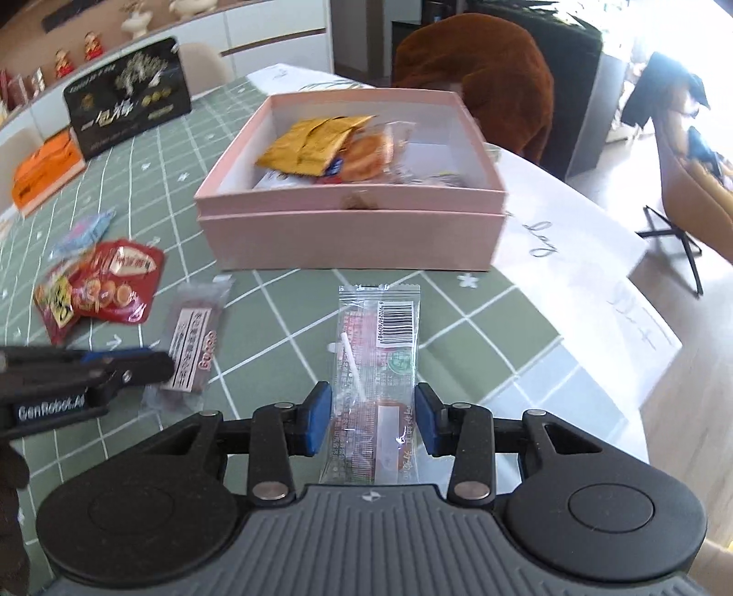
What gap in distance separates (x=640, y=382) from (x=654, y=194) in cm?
256.7

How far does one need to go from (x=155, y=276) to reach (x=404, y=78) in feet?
3.284

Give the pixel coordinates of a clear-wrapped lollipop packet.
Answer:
(380, 349)

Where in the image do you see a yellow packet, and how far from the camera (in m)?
(311, 142), 0.265 m

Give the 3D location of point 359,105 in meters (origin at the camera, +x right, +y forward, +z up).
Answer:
(-0.012, 0.311, 0.213)

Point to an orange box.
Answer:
[43,177]

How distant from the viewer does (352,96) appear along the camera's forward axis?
30.4 centimetres

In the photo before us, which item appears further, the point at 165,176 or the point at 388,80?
the point at 388,80

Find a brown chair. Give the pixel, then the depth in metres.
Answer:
[486,78], 0.681 metres

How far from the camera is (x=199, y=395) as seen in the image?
185 millimetres

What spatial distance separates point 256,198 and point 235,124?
0.325m

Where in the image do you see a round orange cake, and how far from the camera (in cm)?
[367,154], 25.4 cm

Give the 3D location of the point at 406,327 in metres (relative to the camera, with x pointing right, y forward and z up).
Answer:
(0.015, 0.147, -0.008)

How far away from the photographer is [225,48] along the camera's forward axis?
3.095ft

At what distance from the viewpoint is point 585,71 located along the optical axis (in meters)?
1.151

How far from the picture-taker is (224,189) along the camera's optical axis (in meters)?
0.227

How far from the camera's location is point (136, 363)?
0.141 metres

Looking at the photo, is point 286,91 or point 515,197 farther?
point 286,91

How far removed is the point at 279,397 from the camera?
0.186 m

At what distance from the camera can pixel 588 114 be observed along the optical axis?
4.386 ft

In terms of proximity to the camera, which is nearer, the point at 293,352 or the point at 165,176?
the point at 293,352

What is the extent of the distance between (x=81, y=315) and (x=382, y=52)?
330.6 cm

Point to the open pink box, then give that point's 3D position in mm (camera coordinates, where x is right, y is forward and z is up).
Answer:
(352, 229), at (-12, 210, 50)
